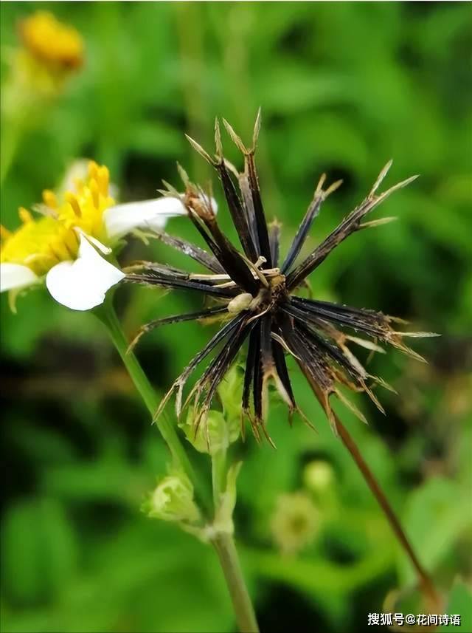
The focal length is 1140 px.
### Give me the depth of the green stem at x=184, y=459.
3.4 inches

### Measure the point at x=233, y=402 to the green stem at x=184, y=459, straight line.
0.2 inches

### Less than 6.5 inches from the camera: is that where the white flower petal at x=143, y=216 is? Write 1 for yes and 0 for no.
1

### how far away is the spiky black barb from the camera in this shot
3.2 inches

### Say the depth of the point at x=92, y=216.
3.6 inches

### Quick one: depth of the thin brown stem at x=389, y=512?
3.6 inches

